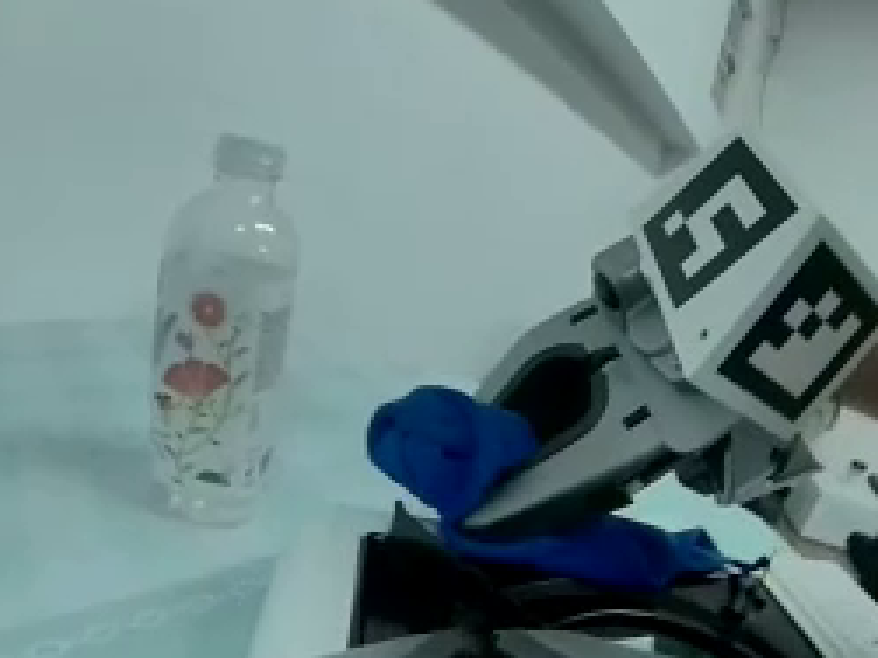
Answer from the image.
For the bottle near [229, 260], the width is 7 centimetres.
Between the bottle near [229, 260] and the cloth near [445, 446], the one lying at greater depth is the bottle.
